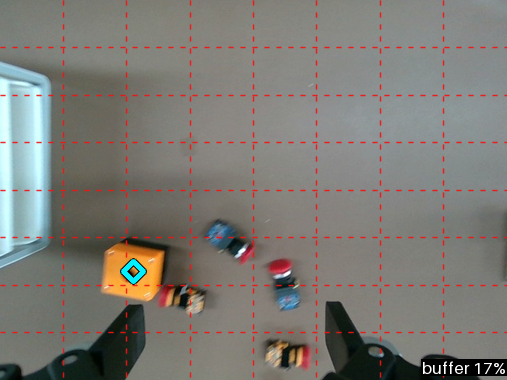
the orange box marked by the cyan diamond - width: 4 in
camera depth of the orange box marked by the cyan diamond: 19 in
